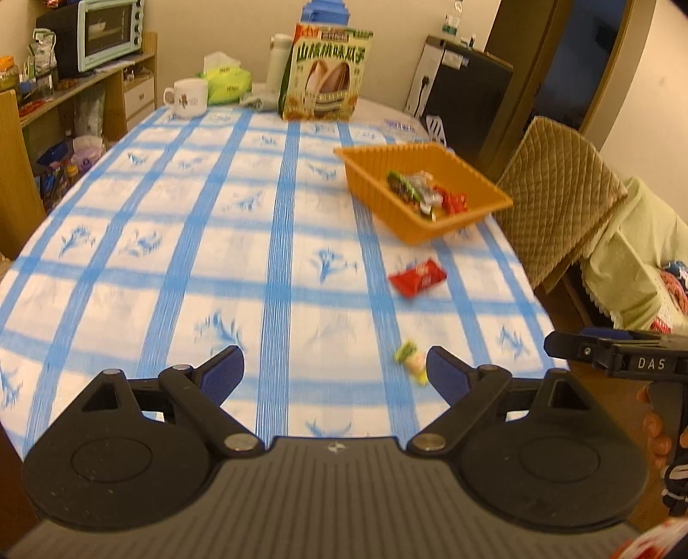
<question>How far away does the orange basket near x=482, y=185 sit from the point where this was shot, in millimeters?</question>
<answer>563mm</answer>
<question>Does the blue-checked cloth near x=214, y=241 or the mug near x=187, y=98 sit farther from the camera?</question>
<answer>the mug</answer>
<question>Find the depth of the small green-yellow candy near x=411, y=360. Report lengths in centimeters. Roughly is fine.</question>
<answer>32cm</answer>
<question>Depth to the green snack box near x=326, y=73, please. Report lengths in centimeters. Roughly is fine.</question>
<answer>65cm</answer>
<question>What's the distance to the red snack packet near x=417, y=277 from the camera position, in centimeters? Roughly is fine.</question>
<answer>38cm</answer>
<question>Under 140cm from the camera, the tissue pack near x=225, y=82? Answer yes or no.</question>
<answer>yes</answer>
